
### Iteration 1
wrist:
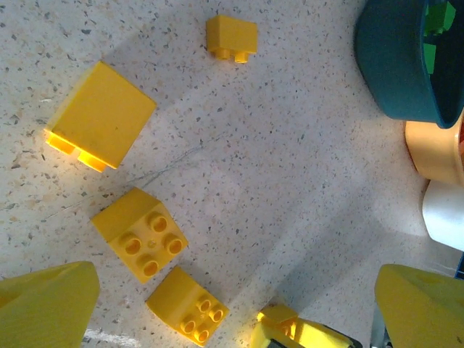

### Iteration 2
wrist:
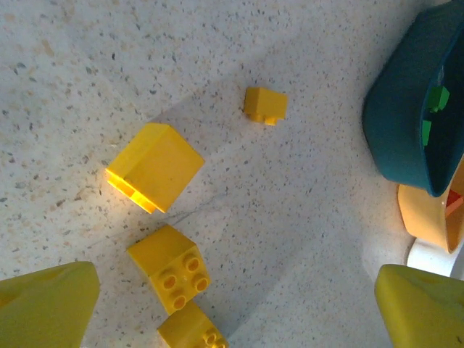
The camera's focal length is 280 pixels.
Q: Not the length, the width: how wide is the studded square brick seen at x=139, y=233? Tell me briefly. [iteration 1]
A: About 0.031 m across.
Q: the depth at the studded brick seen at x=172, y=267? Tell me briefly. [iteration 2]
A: Around 0.157 m.
